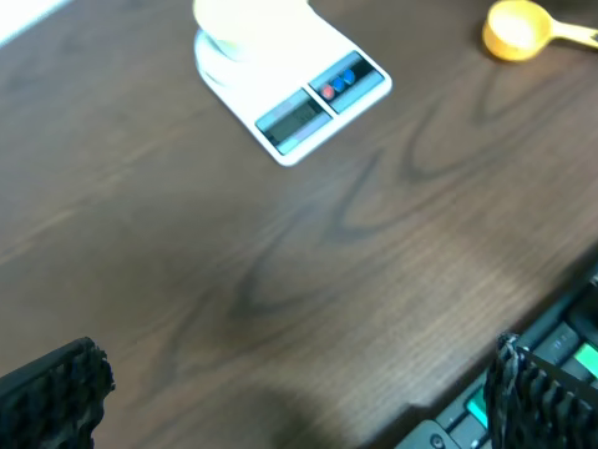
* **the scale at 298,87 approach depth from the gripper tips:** 39 cm
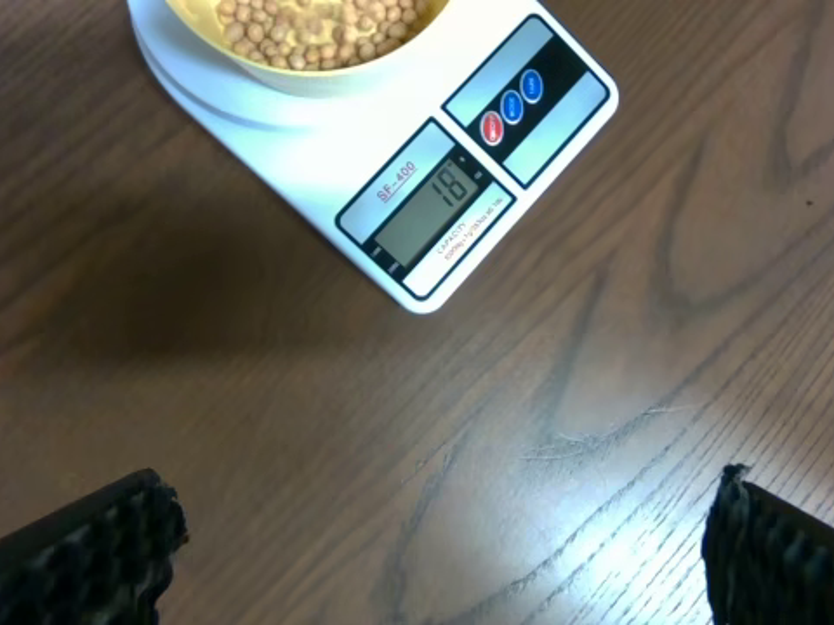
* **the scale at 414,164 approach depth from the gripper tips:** 19 cm
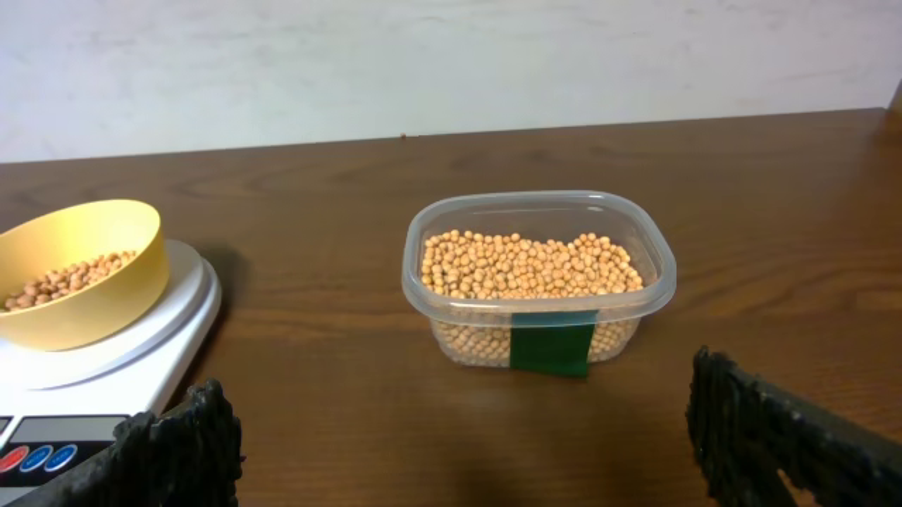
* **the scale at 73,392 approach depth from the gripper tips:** 14 cm
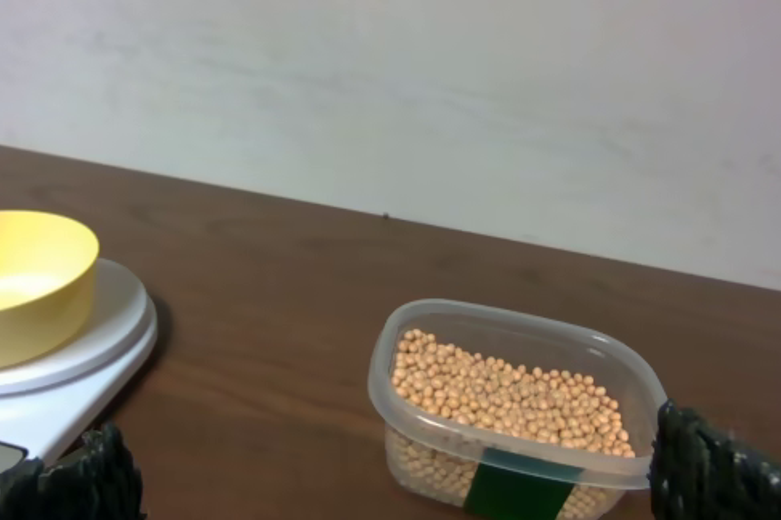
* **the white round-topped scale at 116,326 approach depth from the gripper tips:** 21 cm
